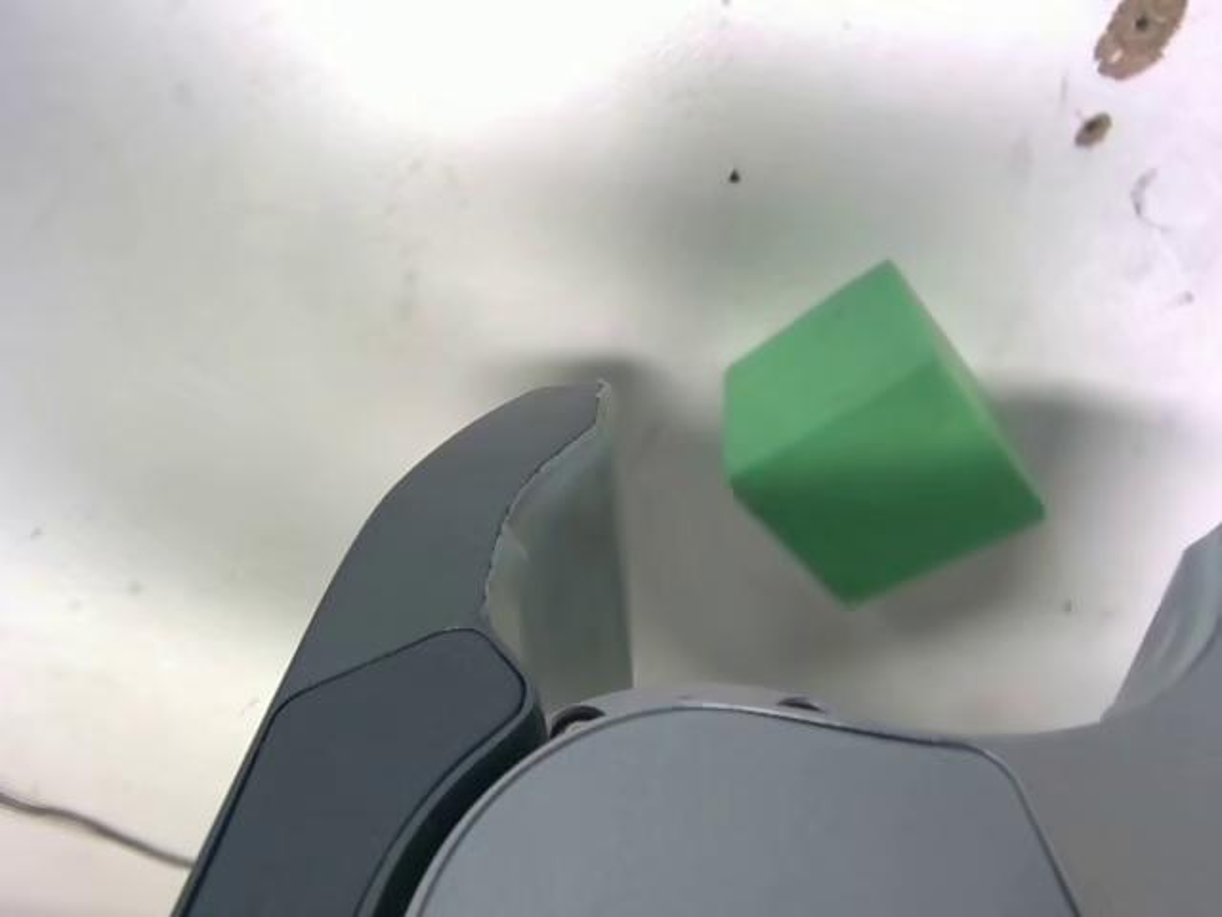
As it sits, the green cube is 4.5cm tall.
